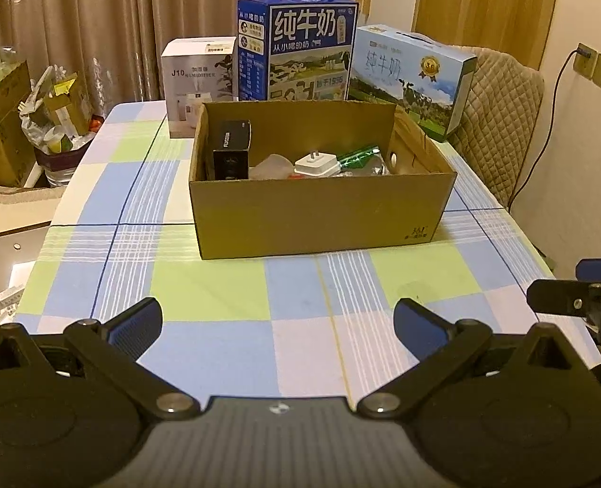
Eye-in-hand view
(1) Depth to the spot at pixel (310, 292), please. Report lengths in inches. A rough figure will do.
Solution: 17 in
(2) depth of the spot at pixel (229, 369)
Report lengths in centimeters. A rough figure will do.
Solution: 35 cm
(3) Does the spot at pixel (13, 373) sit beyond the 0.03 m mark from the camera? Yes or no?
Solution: Yes
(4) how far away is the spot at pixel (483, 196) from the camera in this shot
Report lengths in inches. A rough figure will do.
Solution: 24 in
